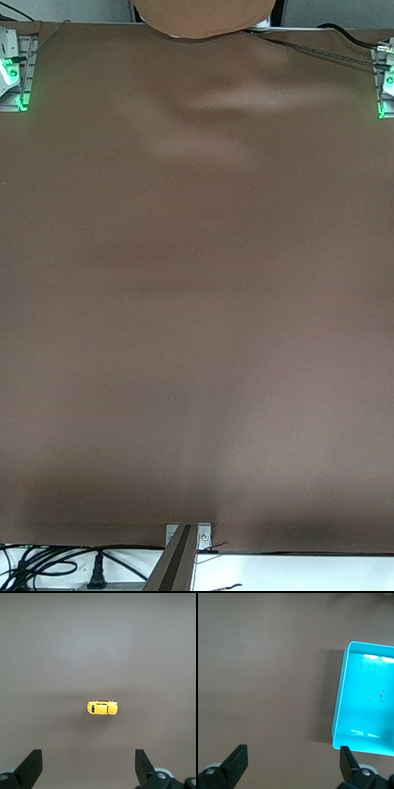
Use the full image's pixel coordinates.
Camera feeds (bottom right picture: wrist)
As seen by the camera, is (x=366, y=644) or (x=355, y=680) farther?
(x=355, y=680)

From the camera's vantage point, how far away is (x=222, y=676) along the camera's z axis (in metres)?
0.580

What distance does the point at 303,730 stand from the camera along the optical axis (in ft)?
1.907

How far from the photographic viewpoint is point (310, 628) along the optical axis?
1.744ft

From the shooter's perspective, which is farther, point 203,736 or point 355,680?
point 203,736

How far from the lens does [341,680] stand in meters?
0.515

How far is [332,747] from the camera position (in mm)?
581

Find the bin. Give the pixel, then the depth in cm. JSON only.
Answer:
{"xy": [338, 703], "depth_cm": 49.8}

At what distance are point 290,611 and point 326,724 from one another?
0.414 meters

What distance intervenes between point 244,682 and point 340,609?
0.411 metres

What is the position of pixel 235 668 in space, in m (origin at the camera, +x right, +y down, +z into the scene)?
(-0.212, -0.079, 0.572)

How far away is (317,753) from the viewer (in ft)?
1.932

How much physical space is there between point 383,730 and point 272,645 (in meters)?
0.501

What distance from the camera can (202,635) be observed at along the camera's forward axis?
0.566m

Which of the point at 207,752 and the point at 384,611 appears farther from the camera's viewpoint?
the point at 207,752

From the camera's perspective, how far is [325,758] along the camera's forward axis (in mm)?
589

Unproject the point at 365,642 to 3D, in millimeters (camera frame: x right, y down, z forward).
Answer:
(238, -166, 521)

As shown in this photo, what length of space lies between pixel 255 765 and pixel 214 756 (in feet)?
0.537
